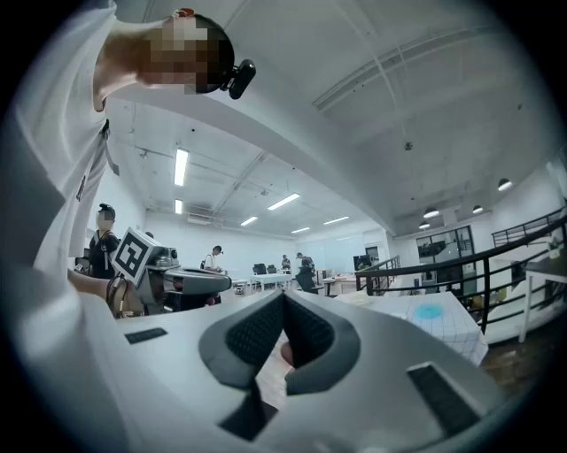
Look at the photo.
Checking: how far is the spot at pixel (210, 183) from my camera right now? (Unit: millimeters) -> Roughly 3352 millimeters from the viewpoint.
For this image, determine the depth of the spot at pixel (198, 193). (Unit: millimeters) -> 3712 millimeters.
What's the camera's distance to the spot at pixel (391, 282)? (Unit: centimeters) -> I'd say 313.7 centimeters.
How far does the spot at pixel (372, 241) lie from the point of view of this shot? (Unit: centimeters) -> The depth is 490.9 centimeters.
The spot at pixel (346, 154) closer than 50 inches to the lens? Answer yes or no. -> No.
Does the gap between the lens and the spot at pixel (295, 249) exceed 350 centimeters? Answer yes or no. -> Yes.
